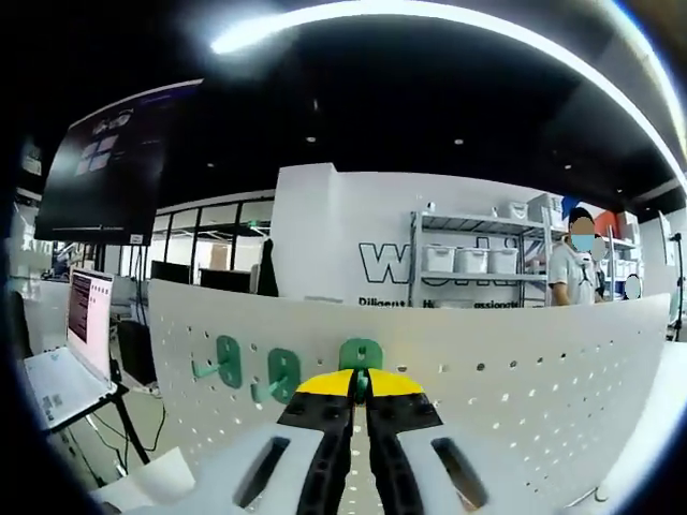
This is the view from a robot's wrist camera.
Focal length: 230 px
| distant one of the surface at <525, 214>, the green hook near <361, 357> | surface at <525, 214> |
| direct distance the white pegboard near <515, 370>–the green hook near <361, 357> (feet) | 0.3 |
| distance camera to the white pegboard near <515, 370> (feet) | 0.4 |
| the surface at <515, 294> depth estimate (feet) | 8.0 |
| farther object (the surface at <216, 328> | the surface at <550, 222>) | surface at <550, 222> |
| the surface at <220, 245> distance to camera (feet) | 11.8 |
| distant one of the surface at <176, 221>, the surface at <394, 224> | surface at <176, 221> |
